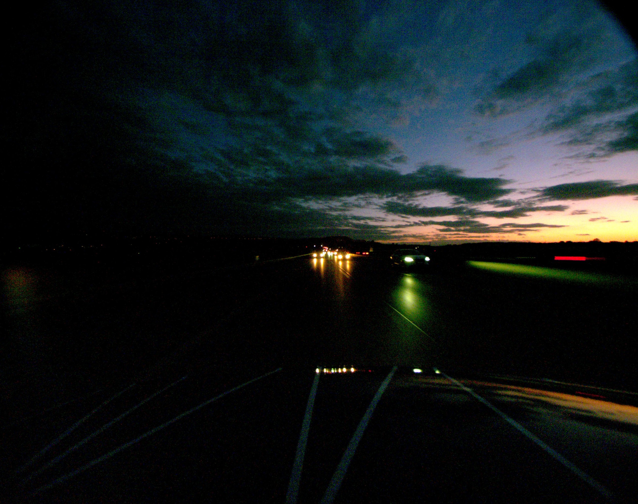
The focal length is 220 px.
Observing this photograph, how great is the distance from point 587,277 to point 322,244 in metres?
56.1

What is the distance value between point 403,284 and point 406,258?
9.11 m

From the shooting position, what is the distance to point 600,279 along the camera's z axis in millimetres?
7667

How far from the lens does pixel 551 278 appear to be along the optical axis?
30.5 feet

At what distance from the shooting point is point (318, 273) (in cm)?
1751

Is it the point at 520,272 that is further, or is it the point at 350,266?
the point at 350,266

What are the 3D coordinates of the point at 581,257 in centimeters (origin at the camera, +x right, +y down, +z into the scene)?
(2284, 28, 1956)

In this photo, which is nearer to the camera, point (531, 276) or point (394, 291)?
point (394, 291)

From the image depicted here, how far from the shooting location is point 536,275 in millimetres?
9932

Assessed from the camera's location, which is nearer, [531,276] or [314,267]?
[531,276]

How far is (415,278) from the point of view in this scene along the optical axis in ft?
41.4

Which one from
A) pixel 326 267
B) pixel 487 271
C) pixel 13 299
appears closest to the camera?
pixel 13 299

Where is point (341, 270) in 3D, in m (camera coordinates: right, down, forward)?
(1.91, 1.39, 20.00)

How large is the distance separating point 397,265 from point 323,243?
4695 centimetres

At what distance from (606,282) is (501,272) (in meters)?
4.39

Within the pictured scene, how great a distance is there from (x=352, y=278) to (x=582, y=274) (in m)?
9.42

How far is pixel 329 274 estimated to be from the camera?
16724 millimetres

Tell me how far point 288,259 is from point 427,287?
33201 millimetres

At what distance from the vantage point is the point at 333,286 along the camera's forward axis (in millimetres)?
10925

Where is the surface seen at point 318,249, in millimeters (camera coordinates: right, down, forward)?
(-411, -1304, 60474)

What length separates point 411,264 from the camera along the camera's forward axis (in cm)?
1911

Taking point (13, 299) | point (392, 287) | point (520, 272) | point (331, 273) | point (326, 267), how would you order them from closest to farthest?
point (13, 299), point (392, 287), point (520, 272), point (331, 273), point (326, 267)

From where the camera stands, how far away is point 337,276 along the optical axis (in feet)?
48.9
